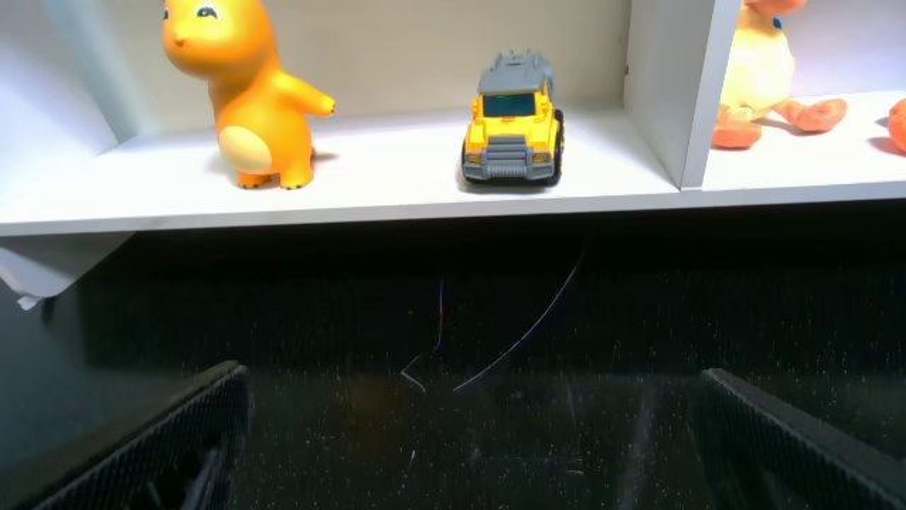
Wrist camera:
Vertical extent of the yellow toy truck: 0.069 m.
